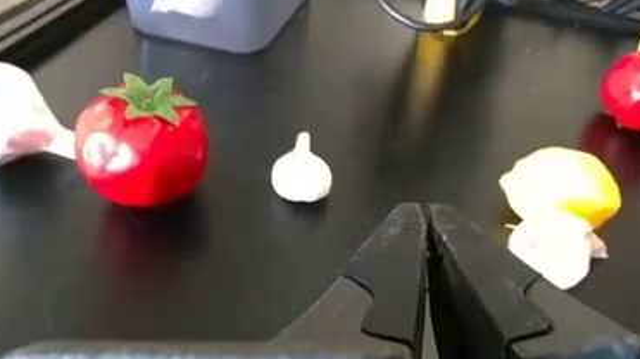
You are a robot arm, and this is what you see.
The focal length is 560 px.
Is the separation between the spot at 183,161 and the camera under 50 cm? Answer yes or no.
Yes
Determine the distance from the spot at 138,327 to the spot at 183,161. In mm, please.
roughly 86 mm
